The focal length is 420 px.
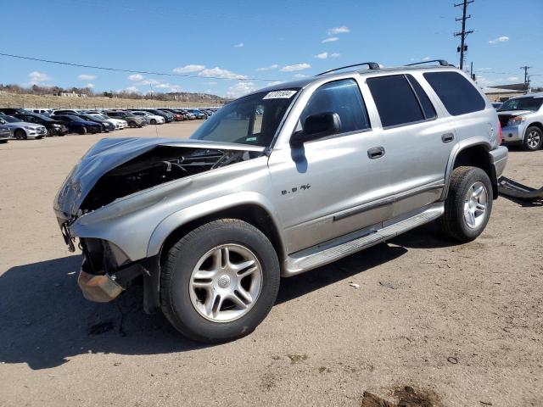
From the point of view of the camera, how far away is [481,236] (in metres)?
5.02

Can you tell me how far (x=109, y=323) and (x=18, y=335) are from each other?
2.26 ft

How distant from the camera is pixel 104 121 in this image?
35281 mm

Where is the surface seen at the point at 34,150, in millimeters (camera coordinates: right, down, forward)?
(-10863, -2429, 19188)

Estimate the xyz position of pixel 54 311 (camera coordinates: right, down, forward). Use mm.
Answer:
(-1911, 954, 3693)

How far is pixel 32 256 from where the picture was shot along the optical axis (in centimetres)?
505

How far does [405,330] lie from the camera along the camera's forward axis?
307 cm

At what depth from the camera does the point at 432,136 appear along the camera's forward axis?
4.21 m

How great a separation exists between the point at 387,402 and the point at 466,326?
1088 mm

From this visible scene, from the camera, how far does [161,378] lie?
105 inches

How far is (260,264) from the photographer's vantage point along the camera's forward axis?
3105 mm

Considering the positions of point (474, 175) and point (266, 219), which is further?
point (474, 175)

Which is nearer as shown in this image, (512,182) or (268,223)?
(268,223)

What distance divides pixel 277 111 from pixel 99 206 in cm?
169

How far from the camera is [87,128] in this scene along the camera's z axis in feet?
108

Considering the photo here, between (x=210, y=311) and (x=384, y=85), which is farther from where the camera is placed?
(x=384, y=85)

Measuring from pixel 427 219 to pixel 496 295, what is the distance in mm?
1000

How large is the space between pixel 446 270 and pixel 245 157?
2314 millimetres

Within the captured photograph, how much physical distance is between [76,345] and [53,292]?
1156 millimetres

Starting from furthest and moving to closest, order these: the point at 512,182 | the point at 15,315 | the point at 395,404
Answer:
the point at 512,182
the point at 15,315
the point at 395,404

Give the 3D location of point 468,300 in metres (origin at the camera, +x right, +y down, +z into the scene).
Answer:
(1.63, 0.80, 3.46)

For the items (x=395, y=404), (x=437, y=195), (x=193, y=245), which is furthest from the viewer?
(x=437, y=195)

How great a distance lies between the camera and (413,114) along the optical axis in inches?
165
